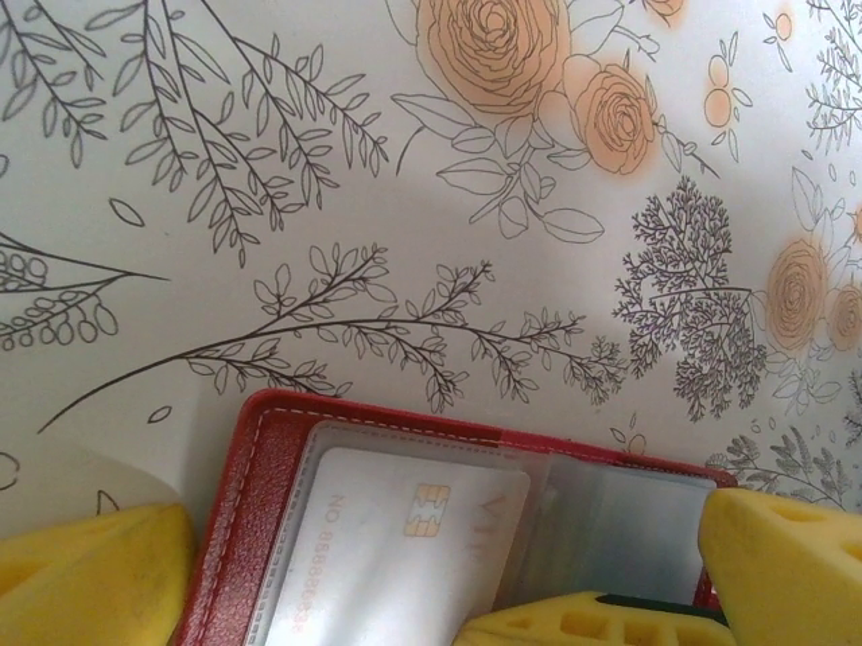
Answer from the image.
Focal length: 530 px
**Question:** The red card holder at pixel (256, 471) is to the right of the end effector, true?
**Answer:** no

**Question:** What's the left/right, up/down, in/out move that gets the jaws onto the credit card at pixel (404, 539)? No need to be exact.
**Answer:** left by 1 cm / down by 2 cm / forward by 1 cm

